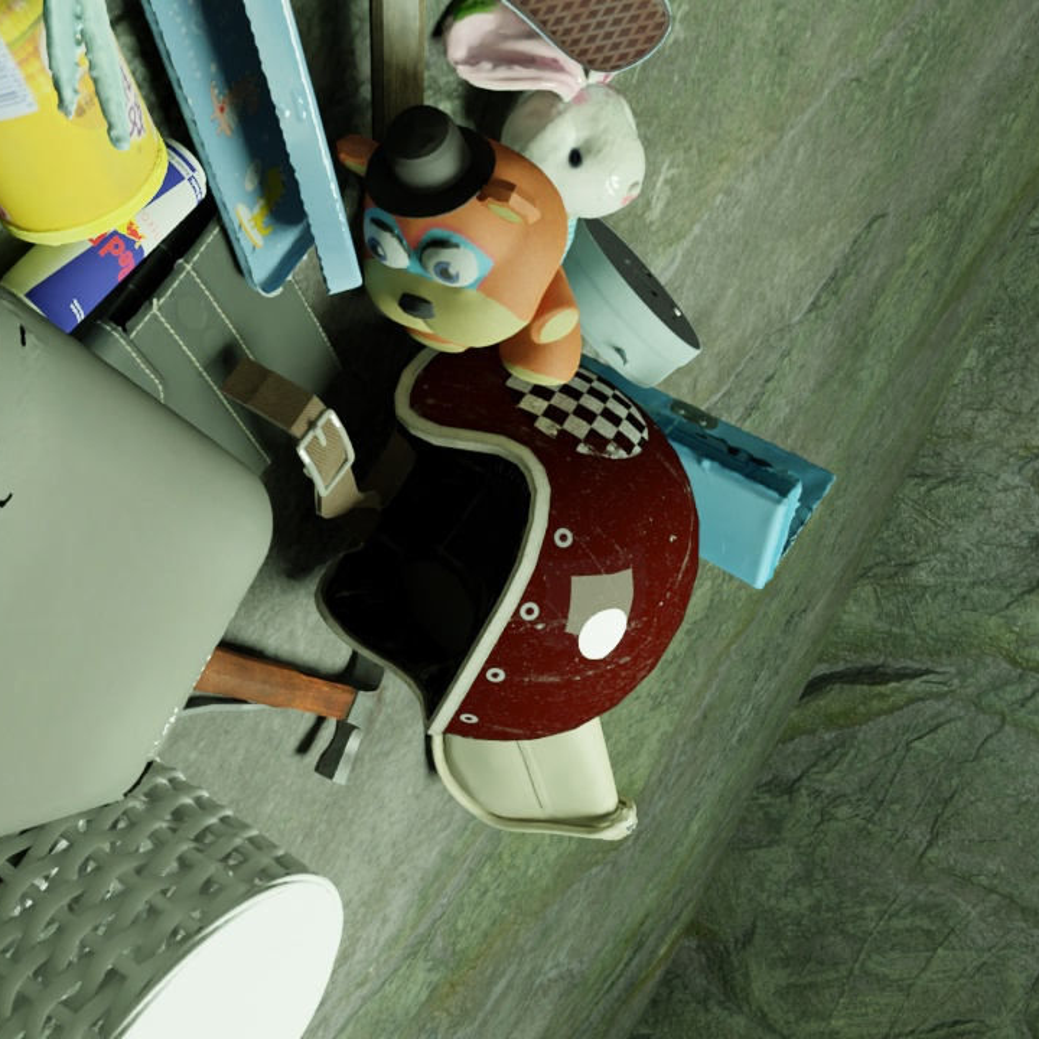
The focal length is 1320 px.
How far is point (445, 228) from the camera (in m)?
0.577
